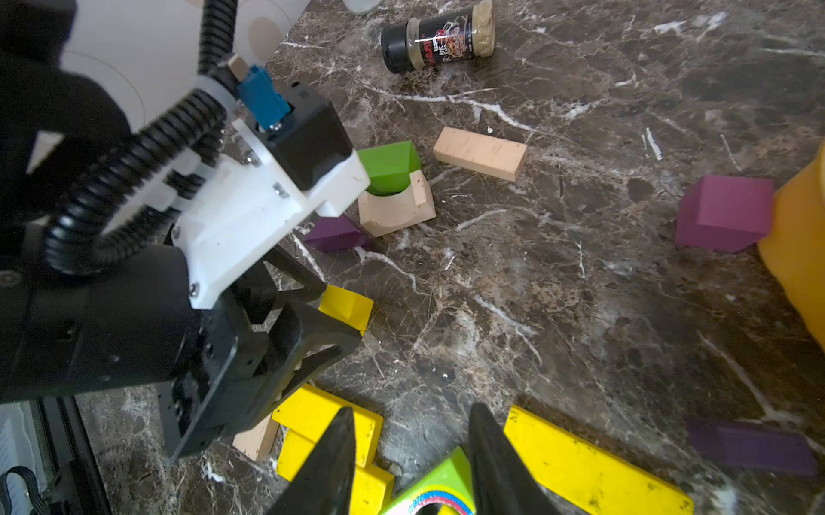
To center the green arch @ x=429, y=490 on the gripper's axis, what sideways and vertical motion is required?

Move the gripper 1.0 centimetres right and 10.3 centimetres down.

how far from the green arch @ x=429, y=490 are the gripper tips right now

Looks like 10.8 centimetres.

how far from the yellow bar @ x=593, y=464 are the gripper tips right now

Looks like 13.2 centimetres.

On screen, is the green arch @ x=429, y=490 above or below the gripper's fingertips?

The green arch @ x=429, y=490 appears below the gripper's fingertips in the 2D image.

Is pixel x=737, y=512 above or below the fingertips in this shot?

Pixel x=737, y=512 appears below the fingertips in the shot.

